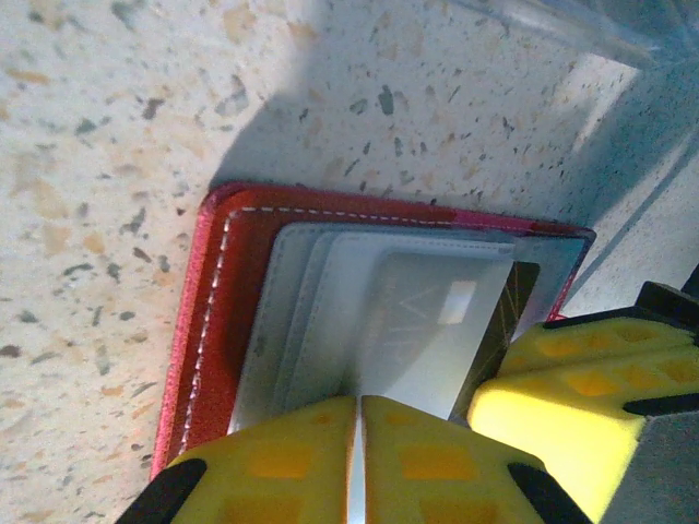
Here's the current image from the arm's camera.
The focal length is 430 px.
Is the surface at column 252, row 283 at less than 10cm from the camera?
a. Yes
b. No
a
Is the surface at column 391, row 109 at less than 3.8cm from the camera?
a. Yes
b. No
b
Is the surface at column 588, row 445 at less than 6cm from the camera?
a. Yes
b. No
b
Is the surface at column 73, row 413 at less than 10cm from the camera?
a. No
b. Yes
b
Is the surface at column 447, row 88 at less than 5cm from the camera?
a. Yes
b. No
b
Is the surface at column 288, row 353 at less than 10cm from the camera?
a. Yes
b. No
a
